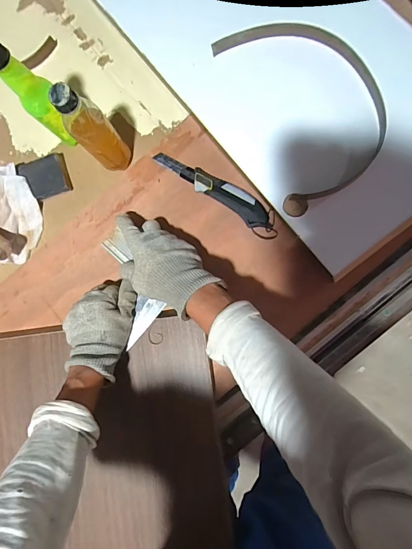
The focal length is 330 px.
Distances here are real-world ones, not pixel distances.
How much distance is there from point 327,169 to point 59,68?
490mm

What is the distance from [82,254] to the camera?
1.782ft

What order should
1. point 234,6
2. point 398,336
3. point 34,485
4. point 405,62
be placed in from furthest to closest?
point 398,336 → point 234,6 → point 405,62 → point 34,485

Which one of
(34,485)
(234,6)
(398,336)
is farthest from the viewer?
(398,336)

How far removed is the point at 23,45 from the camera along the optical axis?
581 mm

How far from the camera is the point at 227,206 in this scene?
50.5 centimetres

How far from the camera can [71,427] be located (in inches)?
14.23

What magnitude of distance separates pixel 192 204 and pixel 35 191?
0.268 meters

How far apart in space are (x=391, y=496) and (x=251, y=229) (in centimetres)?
35.8

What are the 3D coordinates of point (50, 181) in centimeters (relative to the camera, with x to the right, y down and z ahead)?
(-25.9, -15.5, 55.7)

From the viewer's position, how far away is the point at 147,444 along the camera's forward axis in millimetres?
482

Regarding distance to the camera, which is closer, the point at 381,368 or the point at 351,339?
the point at 351,339

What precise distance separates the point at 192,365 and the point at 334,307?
0.231 metres

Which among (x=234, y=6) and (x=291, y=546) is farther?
(x=234, y=6)

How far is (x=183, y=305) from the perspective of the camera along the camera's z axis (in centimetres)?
39.6

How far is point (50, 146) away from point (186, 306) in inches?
16.08

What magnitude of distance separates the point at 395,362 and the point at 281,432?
0.976m

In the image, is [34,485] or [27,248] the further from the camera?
[27,248]

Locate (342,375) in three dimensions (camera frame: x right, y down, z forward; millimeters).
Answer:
(452, 333, 1106)

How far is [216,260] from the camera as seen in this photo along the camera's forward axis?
20.16 inches

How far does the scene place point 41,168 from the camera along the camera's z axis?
1.845 feet

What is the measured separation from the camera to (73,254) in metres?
0.545

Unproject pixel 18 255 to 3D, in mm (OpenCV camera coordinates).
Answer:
(-317, -32, 565)
